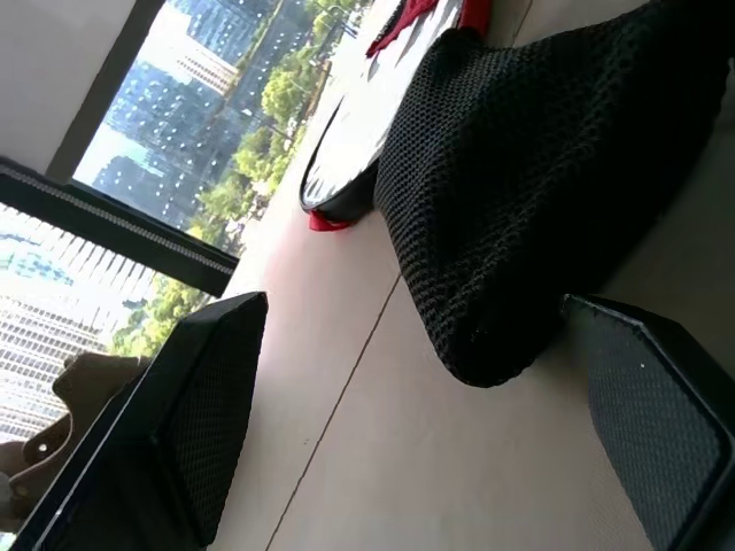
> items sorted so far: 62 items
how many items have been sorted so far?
62 items have been sorted so far.
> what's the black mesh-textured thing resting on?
it's resting on a pale, light-coloured surface with a thin seam line.
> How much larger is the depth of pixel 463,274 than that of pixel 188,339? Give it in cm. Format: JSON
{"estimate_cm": 3.5}
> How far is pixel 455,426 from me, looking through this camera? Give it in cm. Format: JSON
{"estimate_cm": 11.2}
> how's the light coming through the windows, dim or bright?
very bright, partly washed out
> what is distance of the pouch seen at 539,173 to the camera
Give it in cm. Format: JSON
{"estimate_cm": 10.1}
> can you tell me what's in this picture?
a tilted view of a black mesh-textured item and a red, black and clear item on a pale surface near windows, with dark gripper fingers at the edges and city buildings and trees outside.
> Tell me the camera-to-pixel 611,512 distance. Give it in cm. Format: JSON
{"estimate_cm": 7.5}
